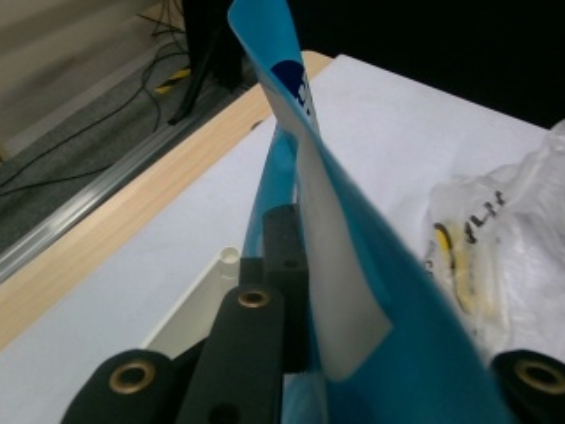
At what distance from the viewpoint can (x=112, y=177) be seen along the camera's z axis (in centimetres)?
133.8

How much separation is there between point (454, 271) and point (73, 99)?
1721 millimetres

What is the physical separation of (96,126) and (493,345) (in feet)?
5.183

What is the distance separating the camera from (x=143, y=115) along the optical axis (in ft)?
5.188

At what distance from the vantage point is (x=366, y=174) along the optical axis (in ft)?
1.718

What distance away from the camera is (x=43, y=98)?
5.203ft

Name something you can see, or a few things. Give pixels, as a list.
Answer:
- pouch (361, 292)

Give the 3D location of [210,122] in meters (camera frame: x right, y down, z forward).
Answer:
(-0.113, -0.139, 0.593)

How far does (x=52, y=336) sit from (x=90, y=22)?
1506 mm

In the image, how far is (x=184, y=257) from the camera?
0.420 m

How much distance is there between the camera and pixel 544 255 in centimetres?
45.5

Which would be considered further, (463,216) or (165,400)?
(463,216)

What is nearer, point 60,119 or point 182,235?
point 182,235

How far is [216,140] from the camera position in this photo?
56.3 centimetres

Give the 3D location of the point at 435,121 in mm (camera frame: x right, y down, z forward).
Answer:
(235, -141, 607)

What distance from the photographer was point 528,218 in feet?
1.513

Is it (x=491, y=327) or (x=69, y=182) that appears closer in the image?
(x=491, y=327)

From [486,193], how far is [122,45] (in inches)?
78.87
